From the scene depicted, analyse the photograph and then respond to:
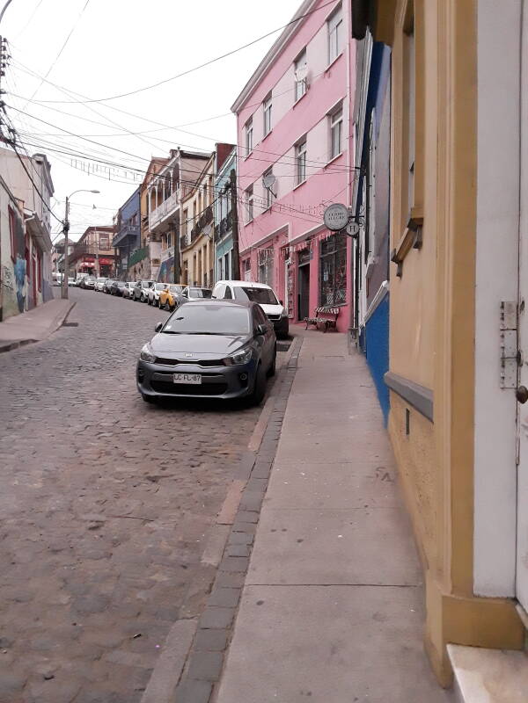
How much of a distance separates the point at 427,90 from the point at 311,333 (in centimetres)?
1622

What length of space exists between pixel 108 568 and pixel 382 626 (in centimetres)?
170

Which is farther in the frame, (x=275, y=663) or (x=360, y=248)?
(x=360, y=248)

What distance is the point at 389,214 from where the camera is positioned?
6559mm

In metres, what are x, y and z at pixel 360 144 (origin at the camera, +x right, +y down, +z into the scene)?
(2.11, -4.54, 13.76)

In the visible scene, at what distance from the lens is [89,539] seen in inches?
166

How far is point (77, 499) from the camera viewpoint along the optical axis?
4.94 m

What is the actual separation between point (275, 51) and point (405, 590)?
25.2 meters

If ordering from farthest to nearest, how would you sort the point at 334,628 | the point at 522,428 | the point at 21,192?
1. the point at 21,192
2. the point at 334,628
3. the point at 522,428

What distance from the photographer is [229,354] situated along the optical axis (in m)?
8.52

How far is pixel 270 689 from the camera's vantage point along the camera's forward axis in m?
2.60

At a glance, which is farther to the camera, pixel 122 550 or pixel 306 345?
pixel 306 345

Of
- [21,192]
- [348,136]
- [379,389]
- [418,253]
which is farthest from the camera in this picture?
[21,192]

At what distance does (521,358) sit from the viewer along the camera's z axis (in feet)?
7.88

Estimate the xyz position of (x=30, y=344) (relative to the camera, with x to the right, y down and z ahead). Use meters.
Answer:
(-6.08, -0.19, 16.34)

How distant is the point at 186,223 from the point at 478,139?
4420cm

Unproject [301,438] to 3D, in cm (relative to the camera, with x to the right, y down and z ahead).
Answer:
(40, 94, 678)

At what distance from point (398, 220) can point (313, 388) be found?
15.8 feet

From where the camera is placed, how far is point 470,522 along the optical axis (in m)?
2.48

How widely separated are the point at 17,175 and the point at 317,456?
89.8 ft

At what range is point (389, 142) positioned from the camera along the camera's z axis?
627 centimetres

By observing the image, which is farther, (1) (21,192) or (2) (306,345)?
(1) (21,192)

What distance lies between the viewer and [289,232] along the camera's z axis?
24.1m
